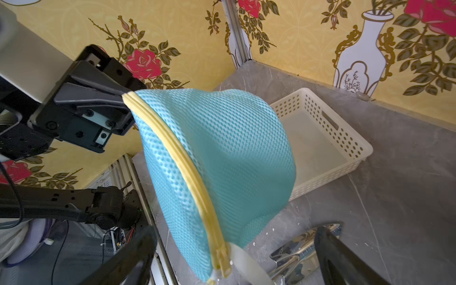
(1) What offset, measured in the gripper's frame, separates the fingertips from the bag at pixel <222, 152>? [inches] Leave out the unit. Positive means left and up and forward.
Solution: (+0.4, +1.0, +1.9)
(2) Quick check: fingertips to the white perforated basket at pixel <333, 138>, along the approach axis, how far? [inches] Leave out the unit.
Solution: 13.4
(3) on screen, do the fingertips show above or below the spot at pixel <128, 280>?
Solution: above
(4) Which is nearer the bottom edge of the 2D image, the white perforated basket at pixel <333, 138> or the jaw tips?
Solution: the jaw tips
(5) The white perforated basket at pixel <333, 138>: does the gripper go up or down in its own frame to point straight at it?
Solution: down
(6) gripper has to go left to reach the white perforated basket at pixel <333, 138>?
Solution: nope
